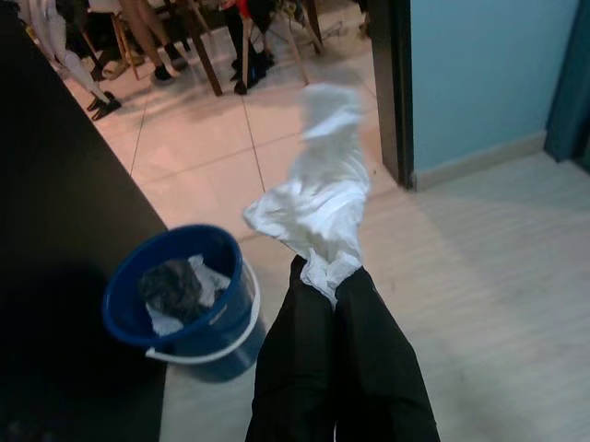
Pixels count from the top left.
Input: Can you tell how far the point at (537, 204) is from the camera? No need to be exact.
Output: Roughly 96 cm from the viewpoint.
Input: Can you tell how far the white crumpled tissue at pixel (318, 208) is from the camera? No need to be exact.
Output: Roughly 9 cm from the viewpoint.
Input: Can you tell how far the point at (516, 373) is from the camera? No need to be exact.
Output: Roughly 75 cm from the viewpoint.
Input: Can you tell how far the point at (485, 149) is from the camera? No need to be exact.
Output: Roughly 108 cm from the viewpoint.
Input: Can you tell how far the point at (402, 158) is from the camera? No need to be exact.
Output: Roughly 107 cm from the viewpoint.
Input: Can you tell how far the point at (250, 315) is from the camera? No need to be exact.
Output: Roughly 79 cm from the viewpoint.
